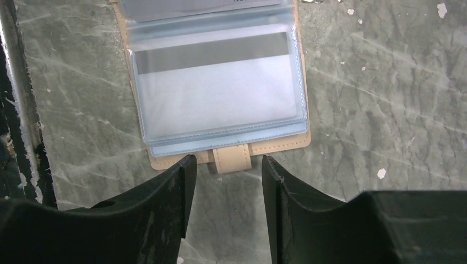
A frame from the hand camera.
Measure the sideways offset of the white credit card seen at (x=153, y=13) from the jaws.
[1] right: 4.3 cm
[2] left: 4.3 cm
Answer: [2]
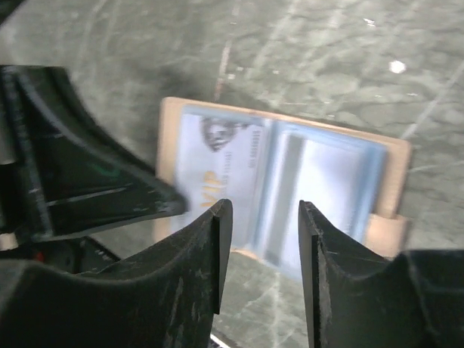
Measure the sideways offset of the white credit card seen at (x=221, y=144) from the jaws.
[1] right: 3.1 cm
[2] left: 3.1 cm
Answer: [2]
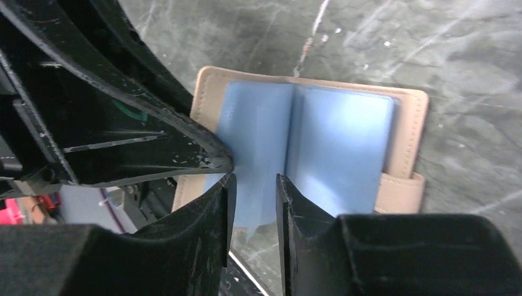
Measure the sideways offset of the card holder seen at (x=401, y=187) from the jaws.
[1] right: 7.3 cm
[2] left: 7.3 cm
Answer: [1]
